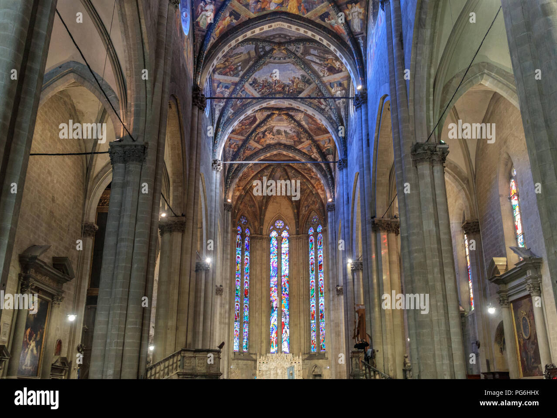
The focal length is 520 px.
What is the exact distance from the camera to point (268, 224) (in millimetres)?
38279

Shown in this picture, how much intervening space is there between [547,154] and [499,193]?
470 inches

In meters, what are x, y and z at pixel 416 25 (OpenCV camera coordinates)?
(3.35, -4.46, 12.55)

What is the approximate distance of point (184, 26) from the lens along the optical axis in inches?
725

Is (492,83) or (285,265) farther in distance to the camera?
(285,265)

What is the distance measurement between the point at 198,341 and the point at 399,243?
916cm

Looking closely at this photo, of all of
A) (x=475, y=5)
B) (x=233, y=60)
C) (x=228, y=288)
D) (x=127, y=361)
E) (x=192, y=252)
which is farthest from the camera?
(x=228, y=288)

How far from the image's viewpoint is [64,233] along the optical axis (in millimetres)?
17800

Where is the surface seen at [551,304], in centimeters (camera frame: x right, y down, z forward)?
(747, 263, 1418)

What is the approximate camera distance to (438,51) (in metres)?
13.0

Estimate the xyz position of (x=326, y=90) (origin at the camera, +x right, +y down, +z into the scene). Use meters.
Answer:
(2.35, -5.83, 25.48)

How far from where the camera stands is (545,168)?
6176 millimetres

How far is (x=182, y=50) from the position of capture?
17660 mm

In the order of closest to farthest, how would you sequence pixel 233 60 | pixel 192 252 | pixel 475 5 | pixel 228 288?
pixel 475 5 < pixel 192 252 < pixel 233 60 < pixel 228 288

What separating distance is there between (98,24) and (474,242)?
14.4m

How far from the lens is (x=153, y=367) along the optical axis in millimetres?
12473

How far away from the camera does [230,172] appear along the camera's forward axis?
106ft

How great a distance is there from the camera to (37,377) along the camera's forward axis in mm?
15784

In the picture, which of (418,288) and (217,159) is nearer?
(418,288)

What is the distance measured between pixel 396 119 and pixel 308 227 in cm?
2491

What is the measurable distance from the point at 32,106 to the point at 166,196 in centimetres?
1441

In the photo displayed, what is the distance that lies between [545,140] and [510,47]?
4.70 ft

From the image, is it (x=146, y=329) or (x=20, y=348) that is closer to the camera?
(x=146, y=329)
